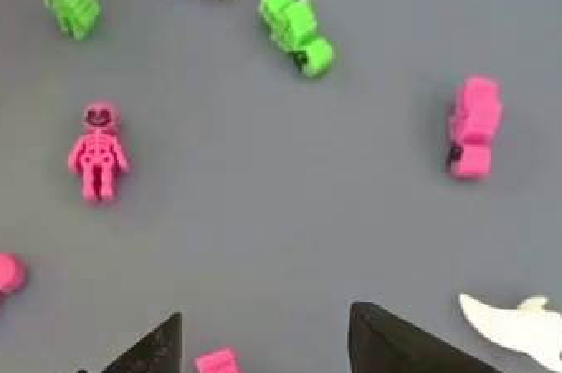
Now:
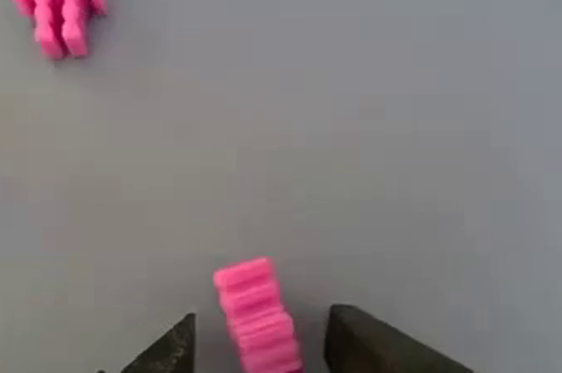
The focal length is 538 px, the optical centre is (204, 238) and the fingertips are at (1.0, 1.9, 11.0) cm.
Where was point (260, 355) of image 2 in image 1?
out of view
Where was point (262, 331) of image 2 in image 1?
out of view
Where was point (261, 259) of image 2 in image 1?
[226, 350]
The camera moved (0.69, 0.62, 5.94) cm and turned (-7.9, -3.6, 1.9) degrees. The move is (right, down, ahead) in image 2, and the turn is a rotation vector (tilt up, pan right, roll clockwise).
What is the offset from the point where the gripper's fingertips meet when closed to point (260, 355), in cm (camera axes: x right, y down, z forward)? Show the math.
Match in image 1: out of view, so can't triangulate
Depth by eye ≈ 9.7 cm
Right of the camera = (x − centre x) × depth ÷ focal length = (260 − 204) × 9.7 ÷ 538 = 1.0 cm
Down from the camera = (y − centre y) × depth ÷ focal length = (355 − 238) × 9.7 ÷ 538 = 2.1 cm
Offset = (right, down, depth) − fingertips = (1.0, 2.1, 9.7) − (1.0, 1.9, 11.0) = (0.0, 0.2, -1.3) cm
Between the fingers? yes
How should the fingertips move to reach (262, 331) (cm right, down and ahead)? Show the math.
Match in image 1: out of view, so can't triangulate
Depth by eye ≈ 9.7 cm
Right of the camera = (x − centre x) × depth ÷ focal length = (262 − 204) × 9.7 ÷ 538 = 1.0 cm
Down from the camera = (y − centre y) × depth ÷ focal length = (331 − 238) × 9.7 ÷ 538 = 1.7 cm
Offset = (right, down, depth) − fingertips = (1.0, 1.7, 9.7) − (1.0, 1.9, 11.0) = (0.0, -0.2, -1.3) cm
Between the fingers? yes
